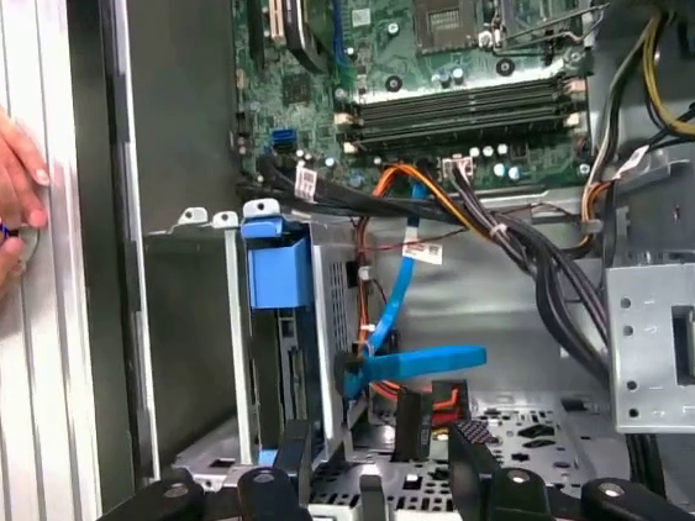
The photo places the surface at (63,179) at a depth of 43 centimeters.
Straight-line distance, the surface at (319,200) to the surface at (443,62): 14 centimeters.
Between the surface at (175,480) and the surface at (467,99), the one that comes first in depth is the surface at (175,480).
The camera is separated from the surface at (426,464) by 24 centimeters.
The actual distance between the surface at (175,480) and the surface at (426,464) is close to 16 centimeters.
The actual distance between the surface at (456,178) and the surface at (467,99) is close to 6 centimeters.
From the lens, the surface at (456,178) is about 29 centimeters away.
